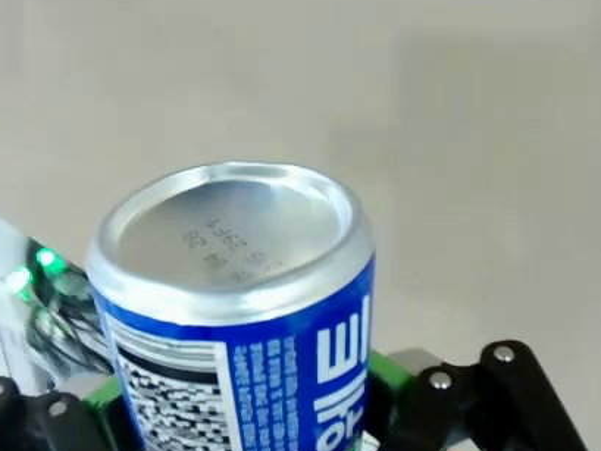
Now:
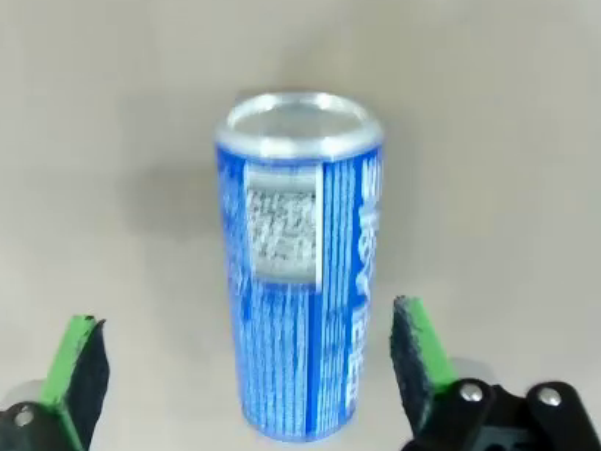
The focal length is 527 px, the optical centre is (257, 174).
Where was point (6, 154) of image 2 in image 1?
out of view
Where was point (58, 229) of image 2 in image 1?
out of view
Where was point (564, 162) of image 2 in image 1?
[444, 17]
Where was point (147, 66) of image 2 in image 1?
out of view
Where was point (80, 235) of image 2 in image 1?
out of view
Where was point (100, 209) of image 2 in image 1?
out of view
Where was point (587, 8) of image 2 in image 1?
out of view
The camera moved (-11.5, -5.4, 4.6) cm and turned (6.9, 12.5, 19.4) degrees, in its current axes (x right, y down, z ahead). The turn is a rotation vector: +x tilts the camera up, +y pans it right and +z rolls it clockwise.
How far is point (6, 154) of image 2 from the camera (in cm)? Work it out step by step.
Match in image 1: out of view, so can't triangulate
Depth ≈ 21.9 cm
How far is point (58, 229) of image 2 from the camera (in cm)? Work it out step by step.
Match in image 1: out of view, so can't triangulate
Depth ≈ 23.2 cm
